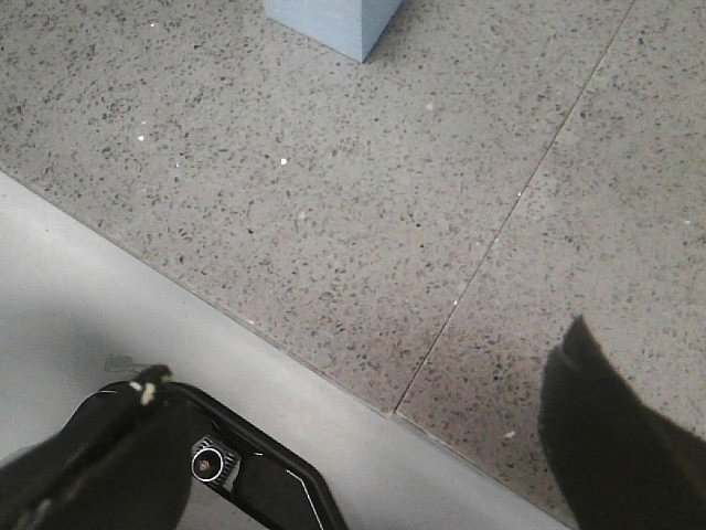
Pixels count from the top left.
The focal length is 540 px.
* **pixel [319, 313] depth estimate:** 25.0 cm
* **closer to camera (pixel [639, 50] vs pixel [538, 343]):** Pixel [538, 343]
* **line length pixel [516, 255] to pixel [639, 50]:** 13.2 cm
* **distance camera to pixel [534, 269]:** 25.4 cm
